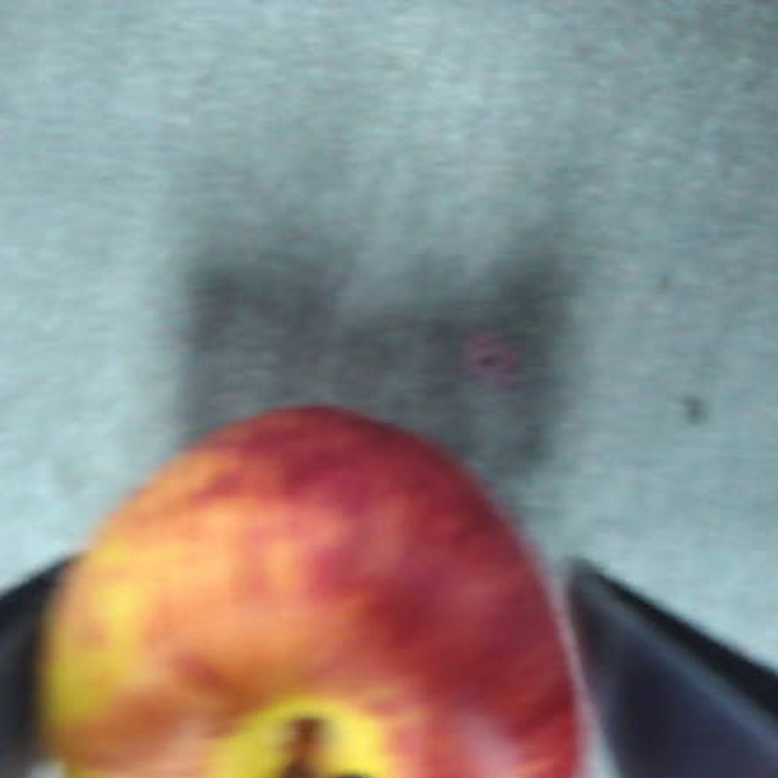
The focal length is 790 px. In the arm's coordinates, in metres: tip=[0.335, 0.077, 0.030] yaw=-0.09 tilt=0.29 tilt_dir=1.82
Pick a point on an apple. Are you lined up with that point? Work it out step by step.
Apple: pixel (311, 609)
Spot straight below the gripper: (341, 574)
Gap right in the image ≈ 0.001 m
Gap up in the image ≈ 0.010 m, ignoring height (the point only appears below the landing spot because of the viewpoint)
Image right, in the arm's axes = (cos(yaw), sin(yaw)) = (cos(-0.09), sin(-0.09)) = (0.996, -0.090)
Image up, in the arm's axes = (-sin(yaw), cos(yaw)) = (0.090, 0.996)
Move = gap right · image right + gap up · image up = 0.001 · (0.996, -0.090) + 0.010 · (0.090, 0.996) = (0.002, 0.010) m
New position = tip + move = (0.335, 0.077) + (0.002, 0.010) = (0.337, 0.087) m
Length of the move = √(0.002² + 0.010²) = 0.010 m
Lined up (within 0.02 m)? 0.010 < 0.02, so yes
